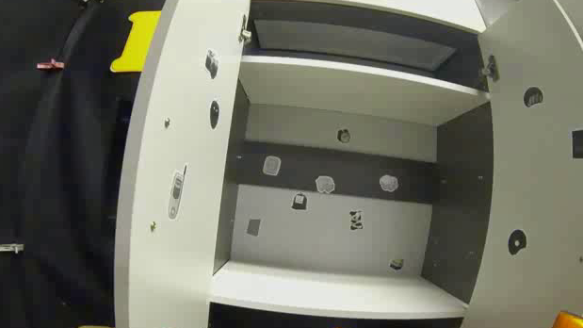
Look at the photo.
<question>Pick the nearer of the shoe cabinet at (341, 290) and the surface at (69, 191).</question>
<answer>The shoe cabinet at (341, 290).</answer>
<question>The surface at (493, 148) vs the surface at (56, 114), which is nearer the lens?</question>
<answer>The surface at (493, 148).</answer>
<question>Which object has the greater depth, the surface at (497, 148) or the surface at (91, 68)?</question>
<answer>The surface at (91, 68).</answer>
